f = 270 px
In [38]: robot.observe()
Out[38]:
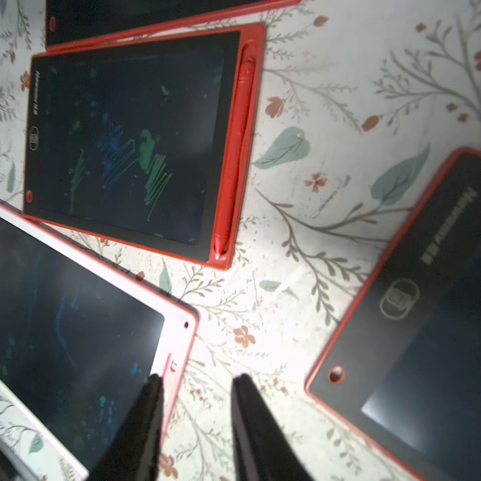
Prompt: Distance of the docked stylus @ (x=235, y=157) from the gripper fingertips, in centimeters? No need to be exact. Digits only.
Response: 12

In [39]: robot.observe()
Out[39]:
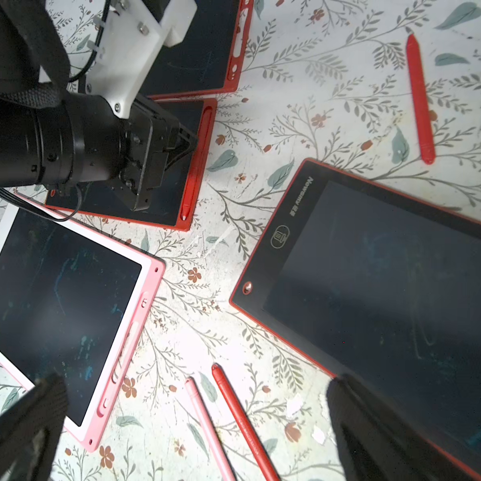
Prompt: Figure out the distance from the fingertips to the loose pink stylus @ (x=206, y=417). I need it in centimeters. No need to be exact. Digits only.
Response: 17

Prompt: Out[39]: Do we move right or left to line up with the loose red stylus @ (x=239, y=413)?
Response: right

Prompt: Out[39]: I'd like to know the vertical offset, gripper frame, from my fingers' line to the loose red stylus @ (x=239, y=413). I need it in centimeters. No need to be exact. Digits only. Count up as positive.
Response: -13

